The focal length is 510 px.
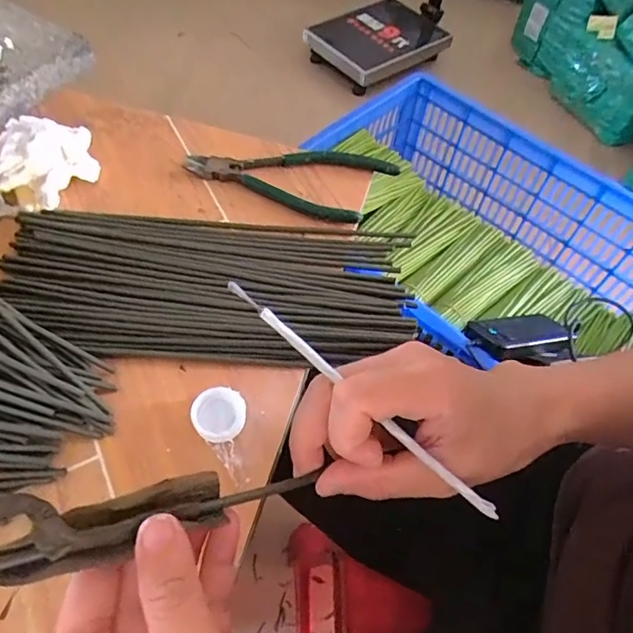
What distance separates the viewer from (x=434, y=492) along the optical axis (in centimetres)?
22.0

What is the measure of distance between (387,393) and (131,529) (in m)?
0.105

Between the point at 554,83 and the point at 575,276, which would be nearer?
the point at 575,276

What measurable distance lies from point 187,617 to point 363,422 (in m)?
0.088

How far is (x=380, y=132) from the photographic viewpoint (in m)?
1.006

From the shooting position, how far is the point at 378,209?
2.806ft

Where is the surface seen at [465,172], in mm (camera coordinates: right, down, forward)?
(298, -290, 1017)

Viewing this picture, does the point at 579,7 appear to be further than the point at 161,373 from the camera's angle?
Yes

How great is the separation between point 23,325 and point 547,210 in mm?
895

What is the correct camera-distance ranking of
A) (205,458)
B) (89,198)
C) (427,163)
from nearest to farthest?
(205,458), (89,198), (427,163)

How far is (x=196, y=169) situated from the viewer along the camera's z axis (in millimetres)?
428

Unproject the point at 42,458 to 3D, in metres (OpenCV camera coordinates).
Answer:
(-0.158, 0.082, 0.292)

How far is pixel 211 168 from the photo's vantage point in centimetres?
42.8

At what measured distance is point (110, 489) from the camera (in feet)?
0.969

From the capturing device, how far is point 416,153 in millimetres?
1087

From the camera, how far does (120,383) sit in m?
0.328

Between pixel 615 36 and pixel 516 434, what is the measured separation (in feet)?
4.795

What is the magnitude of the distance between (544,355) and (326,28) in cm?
123.2

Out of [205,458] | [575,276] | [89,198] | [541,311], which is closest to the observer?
[205,458]

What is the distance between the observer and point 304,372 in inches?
13.47

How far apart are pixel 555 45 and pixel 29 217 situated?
5.098 ft

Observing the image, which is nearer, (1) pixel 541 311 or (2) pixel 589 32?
(1) pixel 541 311

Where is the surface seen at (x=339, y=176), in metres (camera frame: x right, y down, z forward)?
(0.020, -0.121, 0.439)
